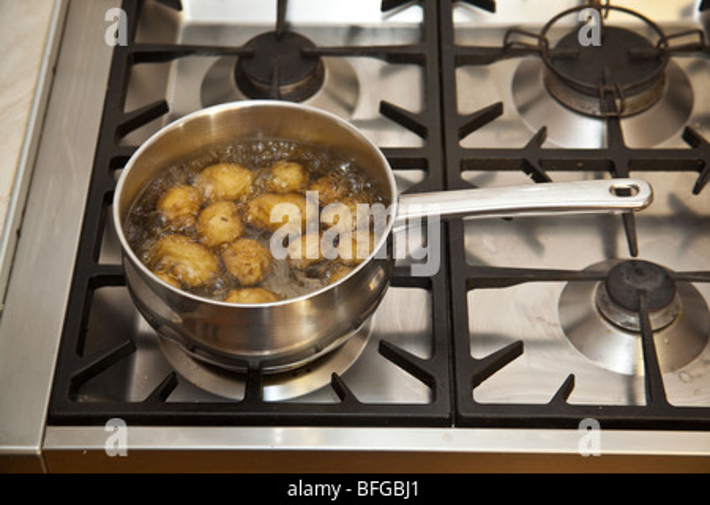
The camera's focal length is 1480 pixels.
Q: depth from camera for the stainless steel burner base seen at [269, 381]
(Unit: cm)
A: 109.0
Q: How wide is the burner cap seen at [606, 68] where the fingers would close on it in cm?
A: 9.8
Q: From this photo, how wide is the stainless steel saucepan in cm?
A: 17.4
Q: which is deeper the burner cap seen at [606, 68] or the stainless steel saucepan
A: burner cap
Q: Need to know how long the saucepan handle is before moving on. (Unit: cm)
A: 17.7
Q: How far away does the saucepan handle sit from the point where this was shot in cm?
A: 103.7
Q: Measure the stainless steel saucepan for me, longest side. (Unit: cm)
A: 36.7
